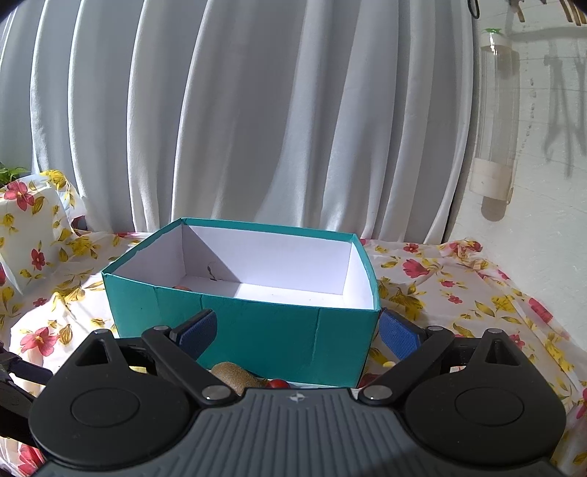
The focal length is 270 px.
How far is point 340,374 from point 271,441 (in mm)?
241

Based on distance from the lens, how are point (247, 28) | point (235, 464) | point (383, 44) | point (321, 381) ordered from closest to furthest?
point (235, 464) < point (321, 381) < point (247, 28) < point (383, 44)

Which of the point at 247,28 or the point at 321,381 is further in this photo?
the point at 247,28

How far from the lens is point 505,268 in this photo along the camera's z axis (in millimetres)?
506

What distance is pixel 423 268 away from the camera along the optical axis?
57.3cm

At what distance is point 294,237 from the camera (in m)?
0.426

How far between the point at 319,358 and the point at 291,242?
21.5 cm

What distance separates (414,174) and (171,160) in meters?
0.582

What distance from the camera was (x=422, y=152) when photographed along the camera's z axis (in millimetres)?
605

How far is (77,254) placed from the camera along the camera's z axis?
46.3cm

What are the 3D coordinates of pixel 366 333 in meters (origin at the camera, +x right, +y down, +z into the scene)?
(0.063, 0.078, 0.236)

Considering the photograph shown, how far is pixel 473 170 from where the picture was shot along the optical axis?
505 millimetres

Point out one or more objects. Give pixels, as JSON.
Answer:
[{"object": "orange-brown fruit", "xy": [182, 287]}, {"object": "small red fruit", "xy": [277, 383]}]

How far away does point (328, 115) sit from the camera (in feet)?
1.844

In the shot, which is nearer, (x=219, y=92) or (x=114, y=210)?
(x=219, y=92)

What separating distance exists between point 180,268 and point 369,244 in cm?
44.4

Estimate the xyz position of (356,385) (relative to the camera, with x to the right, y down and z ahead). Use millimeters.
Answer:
(64, 148, 264)

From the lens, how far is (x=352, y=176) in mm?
609
